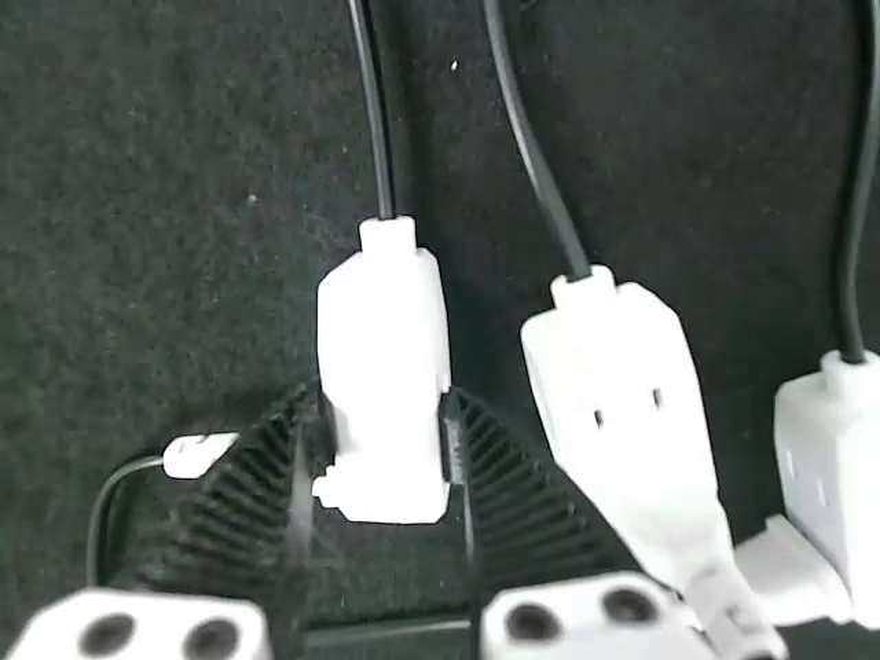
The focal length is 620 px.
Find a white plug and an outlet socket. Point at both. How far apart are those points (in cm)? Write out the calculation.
White plug: pixel (384, 318), depth: about 11.6 cm
Outlet socket: pixel (627, 399), depth: about 11.6 cm
Gap across the image: about 4.8 cm
Depth gap = 11.6 - 11.6 = 0.0 cm
Distance = sqrt(gap across the image^2 + depth gap^2) = sqrt(4.8^2 + 0.0^2) = 4.8 cm
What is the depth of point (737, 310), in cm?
13.3
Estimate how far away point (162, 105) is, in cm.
12.1
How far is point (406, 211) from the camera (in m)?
0.127
